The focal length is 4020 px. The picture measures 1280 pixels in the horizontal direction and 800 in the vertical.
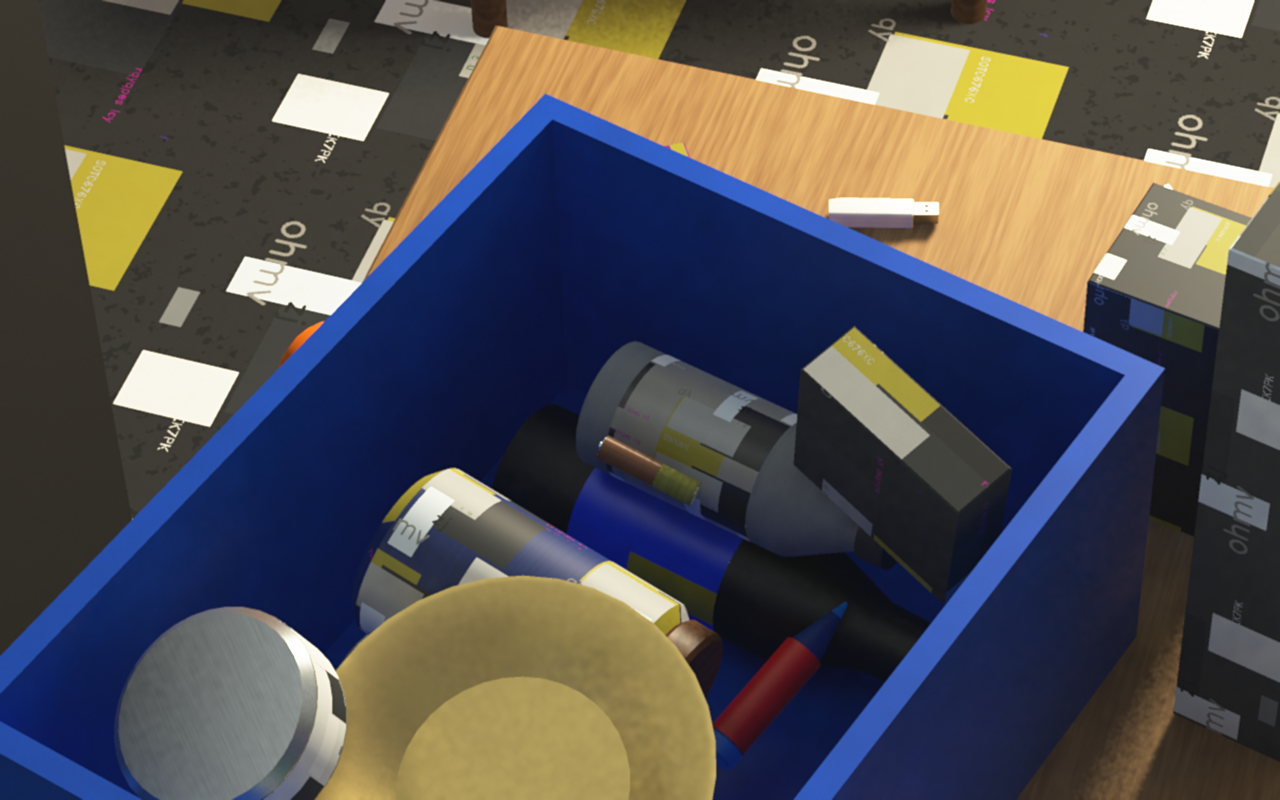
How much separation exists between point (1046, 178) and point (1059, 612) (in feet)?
1.18

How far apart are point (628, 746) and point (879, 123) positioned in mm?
511

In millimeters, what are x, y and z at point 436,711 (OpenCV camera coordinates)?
(-78, 120, 1548)

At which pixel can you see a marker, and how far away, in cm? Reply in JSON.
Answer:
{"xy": [772, 689], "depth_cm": 165.6}

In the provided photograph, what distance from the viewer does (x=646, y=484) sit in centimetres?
168.0

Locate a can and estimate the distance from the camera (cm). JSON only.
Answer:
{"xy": [230, 712], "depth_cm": 150.8}

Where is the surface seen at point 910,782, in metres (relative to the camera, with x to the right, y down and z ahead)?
(0.103, 0.146, 1.538)

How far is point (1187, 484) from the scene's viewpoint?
5.722ft

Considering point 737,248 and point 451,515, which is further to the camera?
point 737,248

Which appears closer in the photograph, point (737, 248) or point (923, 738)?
point (923, 738)

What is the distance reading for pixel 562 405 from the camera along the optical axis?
5.985 ft

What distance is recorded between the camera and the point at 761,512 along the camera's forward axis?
5.409 feet

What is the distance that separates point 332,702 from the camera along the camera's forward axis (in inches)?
59.60

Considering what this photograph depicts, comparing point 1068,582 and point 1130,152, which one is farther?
point 1130,152

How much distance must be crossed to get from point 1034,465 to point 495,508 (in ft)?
0.78

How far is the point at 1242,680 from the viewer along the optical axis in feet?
5.44

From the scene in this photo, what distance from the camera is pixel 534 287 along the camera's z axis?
5.779ft

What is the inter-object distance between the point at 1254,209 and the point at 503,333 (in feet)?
1.26

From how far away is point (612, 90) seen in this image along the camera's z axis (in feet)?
6.46
